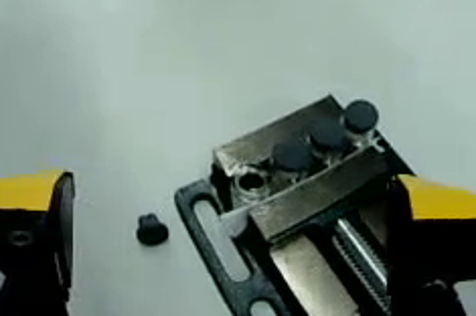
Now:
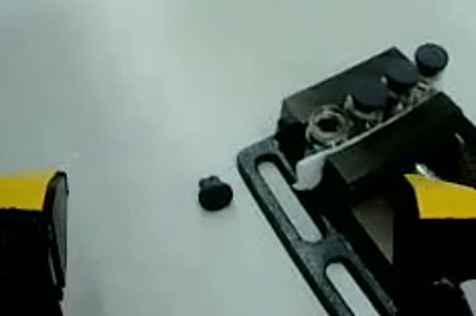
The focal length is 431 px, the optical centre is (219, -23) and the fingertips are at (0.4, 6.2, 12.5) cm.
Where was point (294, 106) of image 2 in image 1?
[223, 157]
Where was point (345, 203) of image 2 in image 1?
[266, 251]
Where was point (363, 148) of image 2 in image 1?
[285, 204]
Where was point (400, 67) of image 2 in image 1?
[327, 127]
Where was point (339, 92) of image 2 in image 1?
[266, 146]
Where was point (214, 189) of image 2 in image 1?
[151, 228]
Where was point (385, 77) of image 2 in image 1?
[310, 139]
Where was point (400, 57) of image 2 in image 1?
[332, 111]
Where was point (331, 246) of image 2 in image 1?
[256, 286]
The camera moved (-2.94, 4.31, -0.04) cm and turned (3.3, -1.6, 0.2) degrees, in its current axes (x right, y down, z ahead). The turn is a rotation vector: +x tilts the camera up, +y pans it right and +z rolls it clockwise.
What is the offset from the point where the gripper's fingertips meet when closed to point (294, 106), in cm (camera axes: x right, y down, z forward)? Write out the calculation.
Same point in image 1: (223, 157)
Lens distortion: too large to triangulate
Depth ≈ 21.0 cm
Right of the camera ≈ 3.8 cm
Down from the camera ≈ 6.6 cm
From the fingertips = (right, down, depth) - fingertips = (3.8, 6.6, 21.0) - (0.4, 6.2, 12.5) = (3.4, 0.4, 8.5) cm
Between the fingers? no
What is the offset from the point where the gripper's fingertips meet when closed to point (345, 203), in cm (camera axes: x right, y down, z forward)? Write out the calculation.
Same point in image 1: (266, 251)
Lens distortion: too large to triangulate
Depth ≈ 17.8 cm
Right of the camera ≈ 6.0 cm
Down from the camera ≈ 10.7 cm
From the fingertips = (right, down, depth) - fingertips = (6.0, 10.7, 17.8) - (0.4, 6.2, 12.5) = (5.6, 4.5, 5.3) cm
Between the fingers? no
